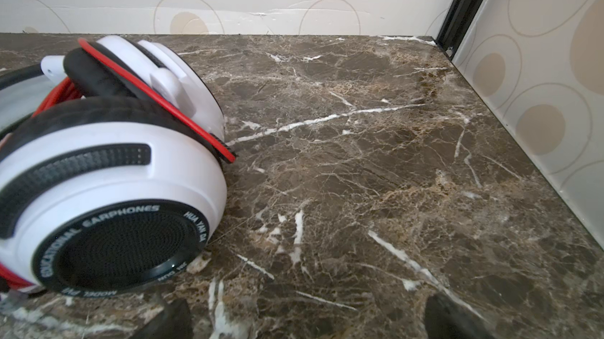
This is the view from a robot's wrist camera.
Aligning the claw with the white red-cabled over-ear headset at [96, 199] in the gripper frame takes 8.1 cm to the left and 3.6 cm up.
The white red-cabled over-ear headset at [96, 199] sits 9.0 cm from the gripper's fingertips.
